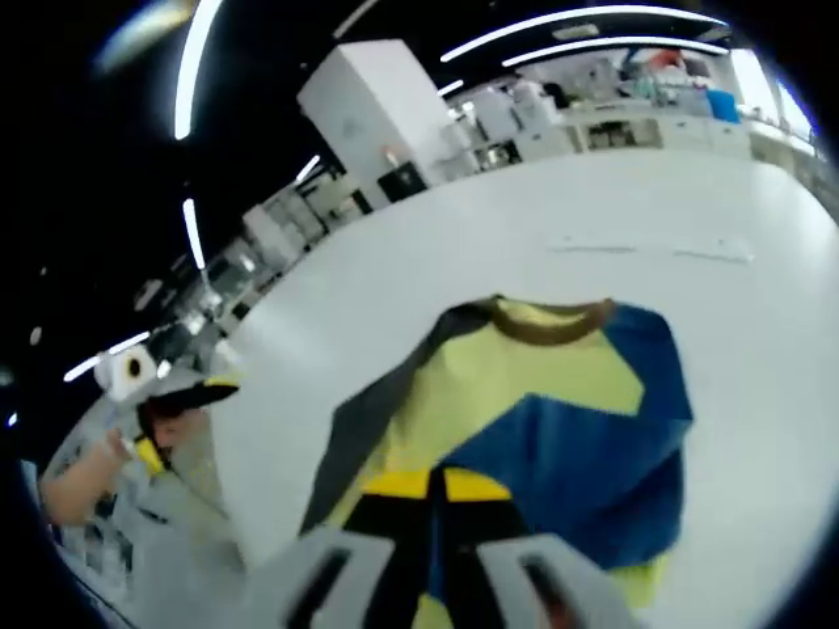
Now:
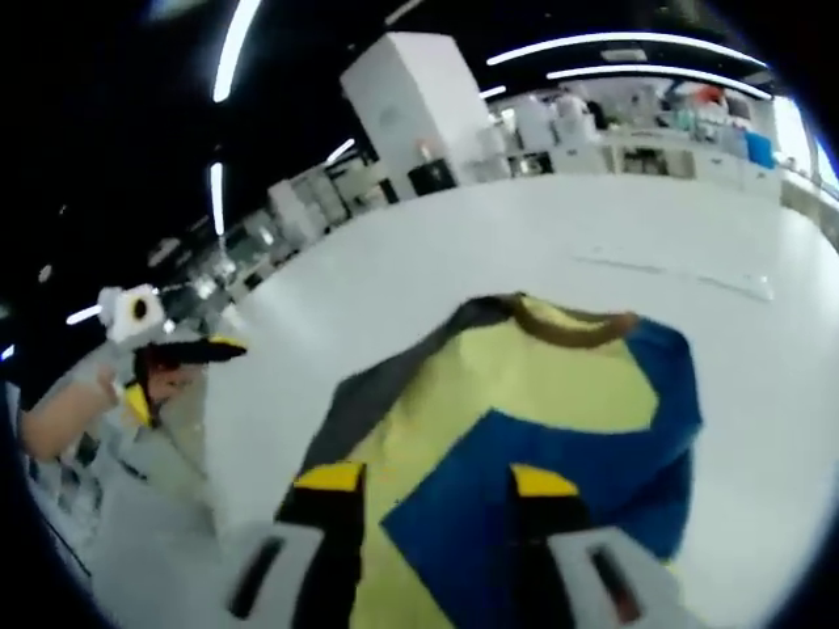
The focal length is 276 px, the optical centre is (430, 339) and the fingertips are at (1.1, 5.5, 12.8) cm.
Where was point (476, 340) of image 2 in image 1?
[459, 349]
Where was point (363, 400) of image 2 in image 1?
[360, 423]
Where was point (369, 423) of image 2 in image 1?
[368, 446]
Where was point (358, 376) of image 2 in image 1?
[351, 401]
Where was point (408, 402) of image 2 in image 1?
[402, 420]
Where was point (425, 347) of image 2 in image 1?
[412, 364]
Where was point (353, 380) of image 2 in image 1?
[347, 406]
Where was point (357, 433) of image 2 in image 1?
[358, 457]
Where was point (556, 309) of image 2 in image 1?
[534, 308]
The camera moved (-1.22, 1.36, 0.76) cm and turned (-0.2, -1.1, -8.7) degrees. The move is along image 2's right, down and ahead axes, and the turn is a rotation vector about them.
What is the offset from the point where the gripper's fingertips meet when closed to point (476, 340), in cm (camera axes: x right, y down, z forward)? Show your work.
Match in image 1: (459, 349)
Lens distortion: small
Without the rotation = (459, 349) rotated by (0.2, 1.1, 8.7) degrees = (463, 353)
Parallax in x = 463 − 476 = -13 px
Pixels from centre = 463 − 430 = 33 px
Depth = (focal length × move right − pixels from centre × move ahead) ÷ parallax = (276 × (-1.22) − 33 × 0.76) ÷ (-13) = (-336.72 − 25.08) ÷ (-13) = -361.8 ÷ (-13) = 27.8 cm
Right of the camera = (x − centre x) × depth ÷ focal length = (476 − 430) × 27.8 ÷ 276 = 4.6 cm
Down from the camera = (y − centre y) × depth ÷ focal length = (340 − 339) × 27.8 ÷ 276 = 0.1 cm
From the fingertips = (right, down, depth) − fingertips = (4.6, 0.1, 27.8) − (1.1, 5.5, 12.8) = (3.5, -5.4, 15.0) cm
Would the fingertips close on that exact spot? no
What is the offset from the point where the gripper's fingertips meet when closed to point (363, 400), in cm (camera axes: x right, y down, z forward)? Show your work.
Match in image 1: (360, 423)
Lens distortion: too large to triangulate
Depth by eye ≈ 25.9 cm
Right of the camera ≈ -6.5 cm
Down from the camera ≈ 5.9 cm
From the fingertips = (right, down, depth) − fingertips = (-6.5, 5.9, 25.9) − (1.1, 5.5, 12.8) = (-7.6, 0.4, 13.1) cm
Would the fingertips close on that exact spot? no
